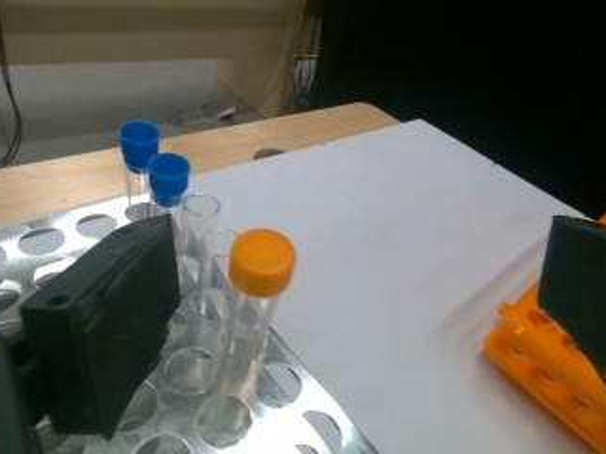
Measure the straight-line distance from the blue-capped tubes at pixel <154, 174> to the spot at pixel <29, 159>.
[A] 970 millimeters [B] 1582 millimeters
B

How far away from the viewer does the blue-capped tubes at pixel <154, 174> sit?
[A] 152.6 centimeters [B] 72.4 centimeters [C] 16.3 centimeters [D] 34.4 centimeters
C

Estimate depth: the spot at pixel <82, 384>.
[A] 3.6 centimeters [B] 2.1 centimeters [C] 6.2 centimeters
C

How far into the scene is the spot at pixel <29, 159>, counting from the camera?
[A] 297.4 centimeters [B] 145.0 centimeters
B

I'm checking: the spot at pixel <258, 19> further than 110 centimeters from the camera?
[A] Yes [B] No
A

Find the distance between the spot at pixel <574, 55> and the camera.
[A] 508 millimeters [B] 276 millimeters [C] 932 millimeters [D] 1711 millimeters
C

